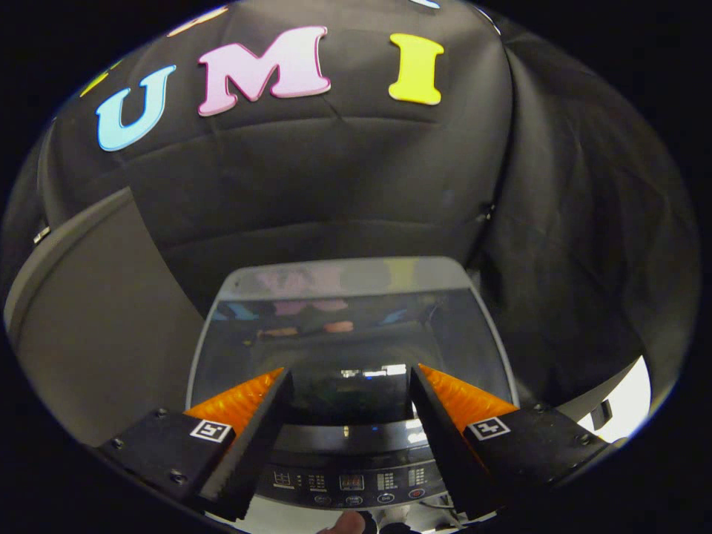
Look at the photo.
**Along the viewing direction, how far away is point (323, 248)? Give it in inches. Roughly is fine. Tell me briefly.**
Depth: 31 inches.

**Along the viewing direction, how far away is point (388, 165)? Give it in inches. Roughly is fine. Tell me briefly.**
Depth: 25 inches.

**Along the viewing direction, how far away is point (184, 241)? Give it in inches. Roughly is fine. Tell me briefly.**
Depth: 26 inches.

